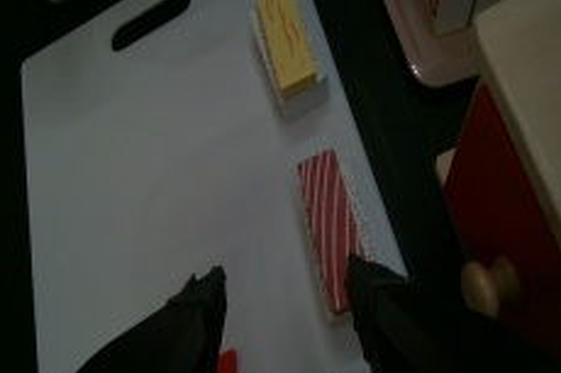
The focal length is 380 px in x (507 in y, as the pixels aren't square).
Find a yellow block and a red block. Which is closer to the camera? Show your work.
Yellow block: at (286, 37), depth ≈ 26.1 cm
Red block: at (332, 227), depth ≈ 22.4 cm
Compare the depths: 22.4 < 26.1
Closer: red block
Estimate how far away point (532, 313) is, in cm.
16.8
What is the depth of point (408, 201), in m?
0.249
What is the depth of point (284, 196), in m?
0.269
